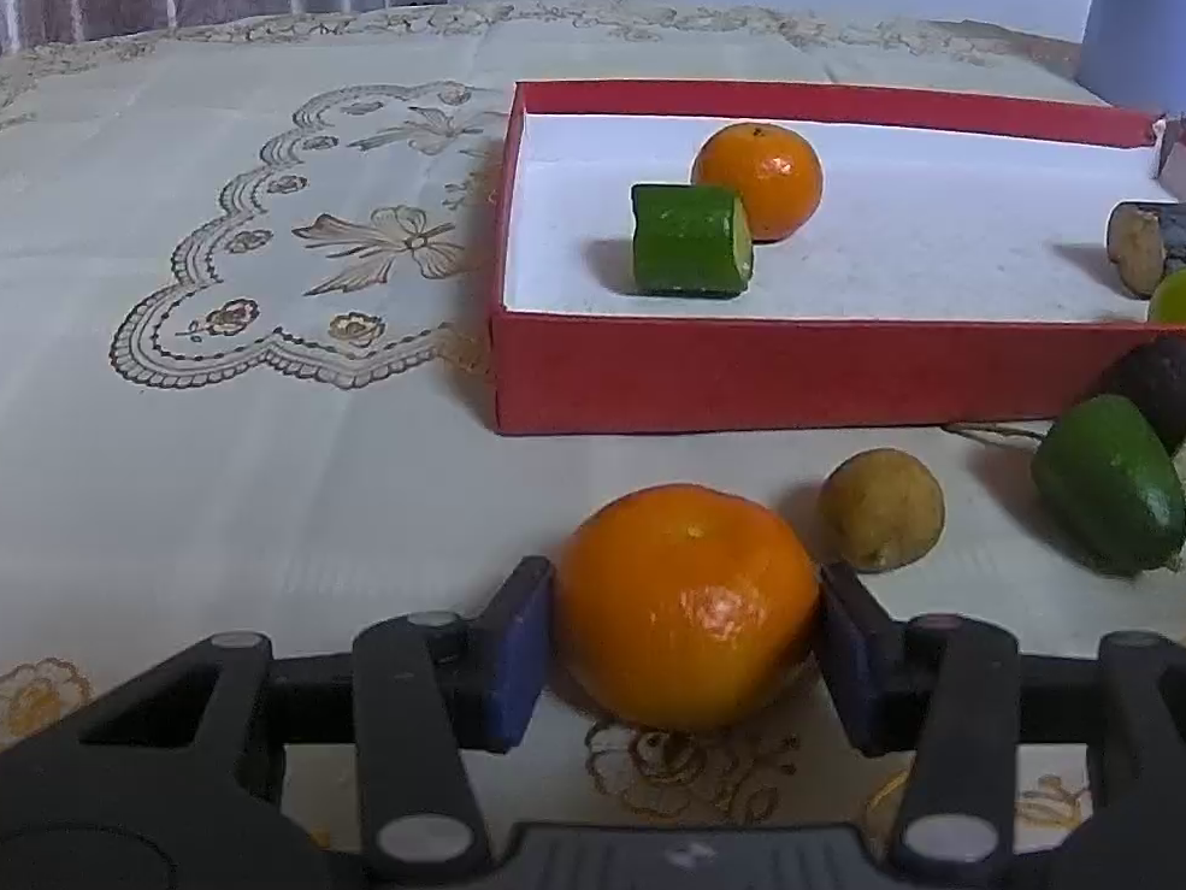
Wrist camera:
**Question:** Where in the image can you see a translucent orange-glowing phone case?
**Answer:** I don't see the translucent orange-glowing phone case anywhere in the frame.

**Question:** Locate an orange tangerine and estimate the distance from the camera (cm).
**Answer:** (689, 601), 12.6 centimetres

**Question:** Where in the image can you see a red tray?
**Answer:** (910, 364)

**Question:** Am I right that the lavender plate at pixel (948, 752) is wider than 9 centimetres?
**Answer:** This image doesn't seem to have a lavender plate in it.

